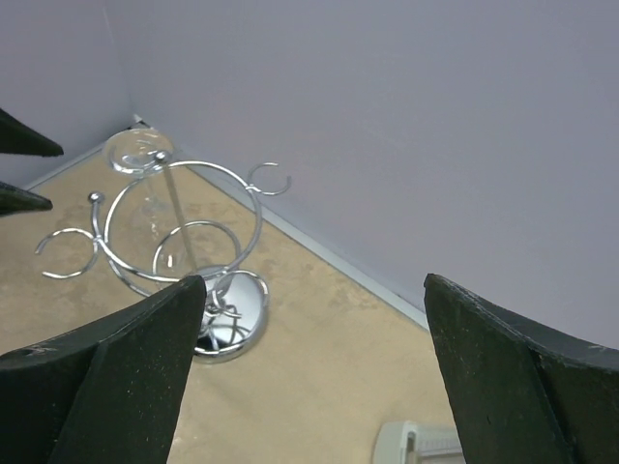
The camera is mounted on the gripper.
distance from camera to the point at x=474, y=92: 36.2 cm
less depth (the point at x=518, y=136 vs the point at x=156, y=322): the point at x=156, y=322
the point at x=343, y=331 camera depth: 56.2 cm
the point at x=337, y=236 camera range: 63.0 cm
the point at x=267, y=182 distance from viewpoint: 65.5 cm
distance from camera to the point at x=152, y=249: 59.8 cm
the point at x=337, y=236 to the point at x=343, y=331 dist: 15.6 cm
